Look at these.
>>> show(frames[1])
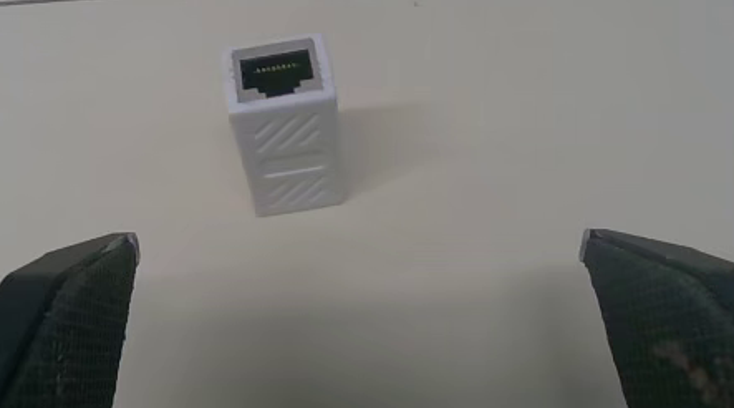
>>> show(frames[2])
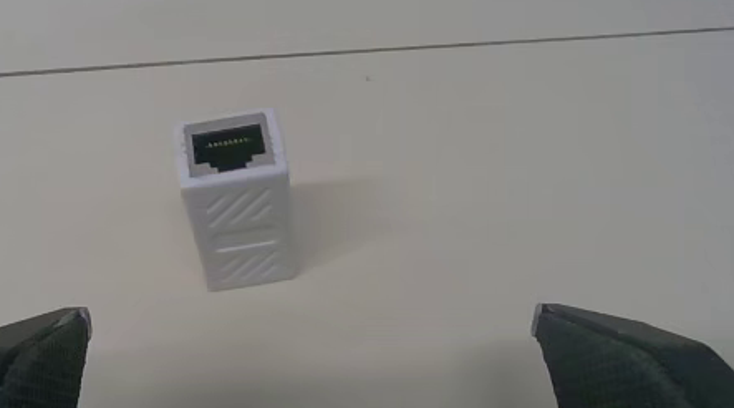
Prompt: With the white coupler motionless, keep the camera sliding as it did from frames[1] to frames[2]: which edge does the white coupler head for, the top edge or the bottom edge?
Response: the bottom edge

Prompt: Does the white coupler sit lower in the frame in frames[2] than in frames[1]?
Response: yes

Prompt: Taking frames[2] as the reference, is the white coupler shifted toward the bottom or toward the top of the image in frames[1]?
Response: toward the top

